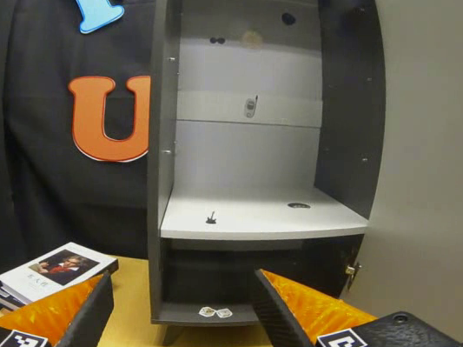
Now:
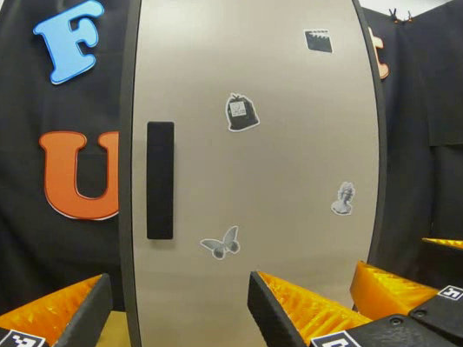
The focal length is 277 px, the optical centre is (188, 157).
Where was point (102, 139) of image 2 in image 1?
[131, 83]
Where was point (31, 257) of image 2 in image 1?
[56, 203]
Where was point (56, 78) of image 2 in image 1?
[85, 28]
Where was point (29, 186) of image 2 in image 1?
[57, 130]
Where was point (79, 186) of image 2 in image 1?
[107, 129]
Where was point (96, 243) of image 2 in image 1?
[122, 186]
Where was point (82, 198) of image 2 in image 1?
[110, 140]
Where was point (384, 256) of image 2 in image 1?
hidden
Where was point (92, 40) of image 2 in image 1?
out of view
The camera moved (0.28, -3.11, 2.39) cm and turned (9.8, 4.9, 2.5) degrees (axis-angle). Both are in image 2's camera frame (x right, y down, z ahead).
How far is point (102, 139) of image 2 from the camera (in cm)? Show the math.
Same point in image 1: (131, 83)
Lens distortion: too large to triangulate
Estimated depth ~ 75.5 cm
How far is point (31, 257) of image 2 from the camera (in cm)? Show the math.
Same point in image 1: (56, 203)
Lens distortion: too large to triangulate
Estimated depth ~ 72.5 cm
